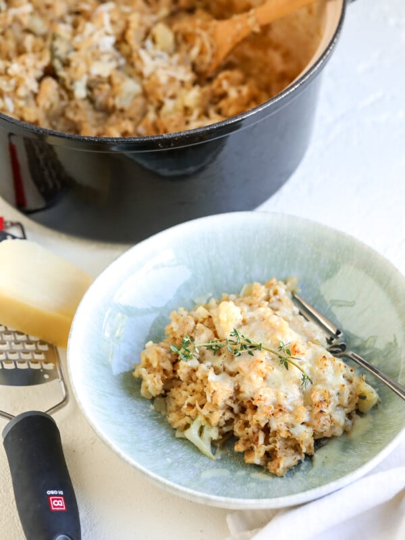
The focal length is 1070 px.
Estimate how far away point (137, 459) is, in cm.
53.7
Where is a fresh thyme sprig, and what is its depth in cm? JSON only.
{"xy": [237, 349], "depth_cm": 55.7}
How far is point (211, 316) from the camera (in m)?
0.585
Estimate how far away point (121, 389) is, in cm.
58.4
